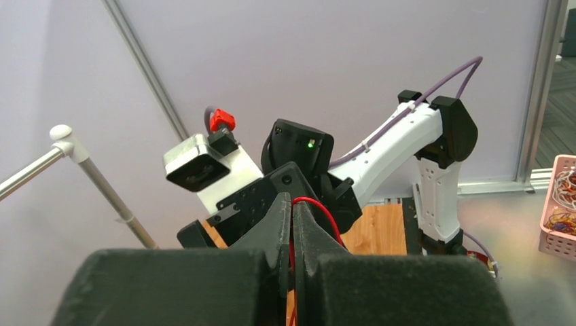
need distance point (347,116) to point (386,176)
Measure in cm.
48.8 centimeters

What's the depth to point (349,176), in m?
0.373 meters

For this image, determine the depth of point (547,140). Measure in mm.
1865 millimeters

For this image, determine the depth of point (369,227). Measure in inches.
33.9 inches

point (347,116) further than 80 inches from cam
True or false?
False

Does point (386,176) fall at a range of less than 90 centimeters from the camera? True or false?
True

